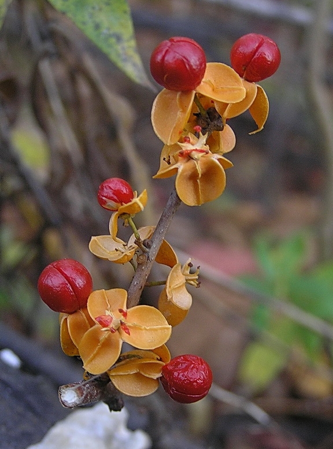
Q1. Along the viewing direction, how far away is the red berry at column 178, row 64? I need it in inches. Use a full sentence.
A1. The red berry at column 178, row 64 appears at a camera distance of 4.0 inches.

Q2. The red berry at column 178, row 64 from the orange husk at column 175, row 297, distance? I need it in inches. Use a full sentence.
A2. Going straight from the red berry at column 178, row 64 to the orange husk at column 175, row 297 covers 1.3 inches.

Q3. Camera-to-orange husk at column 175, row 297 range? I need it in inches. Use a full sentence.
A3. The estimated depth of the orange husk at column 175, row 297 from the camera is 4.3 inches.

